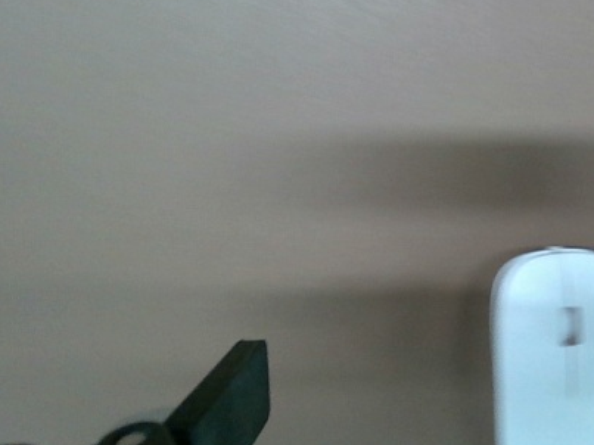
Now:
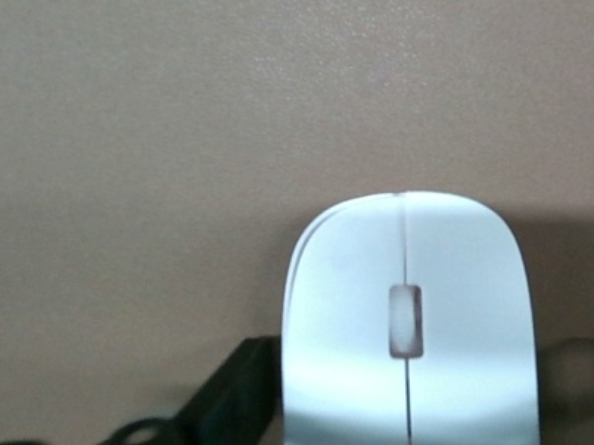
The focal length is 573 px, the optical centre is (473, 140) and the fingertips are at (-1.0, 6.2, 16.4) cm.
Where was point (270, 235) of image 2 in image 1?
[475, 266]
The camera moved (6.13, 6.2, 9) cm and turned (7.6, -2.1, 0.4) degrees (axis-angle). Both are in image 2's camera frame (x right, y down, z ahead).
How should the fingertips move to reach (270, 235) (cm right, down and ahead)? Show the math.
Same point in image 1: (475, 266)
Lens distortion: small
With the camera's turn undone = (475, 266) rotated by (-7.6, 2.1, -0.4) degrees = (498, 349)
Disparity in x = 498 - 270 = 228 px
Pixels from centre = 498 - 473 = 25 px
Depth = (focal length * move right - pixels from centre * move ahead) / disparity = (573 * 6.13 - 25 * 9) / 228 = (3512.49 - 225) / 228 = 3287.49 / 228 = 14.4 cm
Right of the camera = (x - centre x) * depth / focal length = (270 - 473) * 14.4 / 573 = -5.1 cm
Down from the camera = (y - centre y) * depth / focal length = (235 - 140) * 14.4 / 573 = 2.4 cm
From the fingertips = (right, down, depth) - fingertips = (-5.1, 2.4, 14.4) - (-1.0, 6.2, 16.4) = (-4.1, -3.8, -2.0) cm
Between the fingers? no
